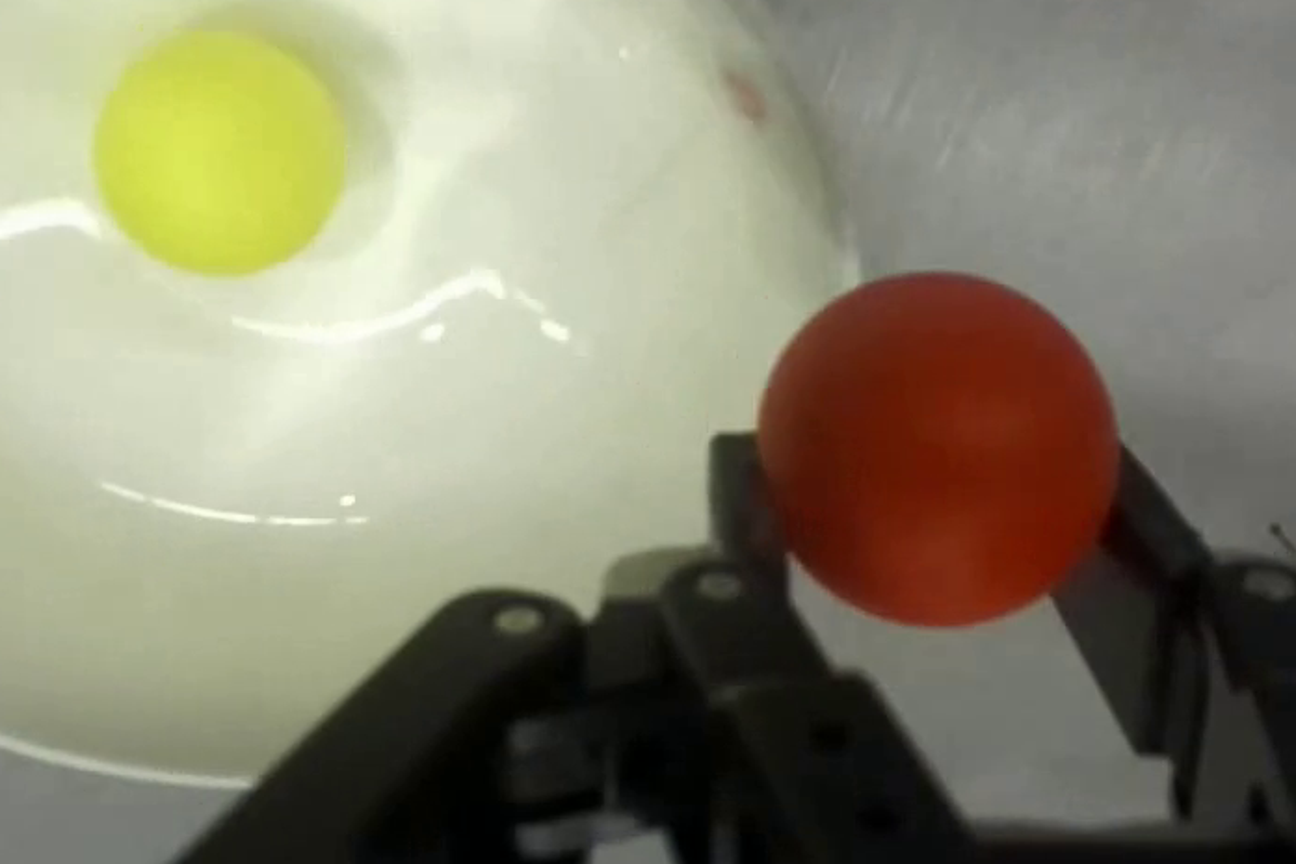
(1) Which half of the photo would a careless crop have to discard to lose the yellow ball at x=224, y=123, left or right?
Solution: left
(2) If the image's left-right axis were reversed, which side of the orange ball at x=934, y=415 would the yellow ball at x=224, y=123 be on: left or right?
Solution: right
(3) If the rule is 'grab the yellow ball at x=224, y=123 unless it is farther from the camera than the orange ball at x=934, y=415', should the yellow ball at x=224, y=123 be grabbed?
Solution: no
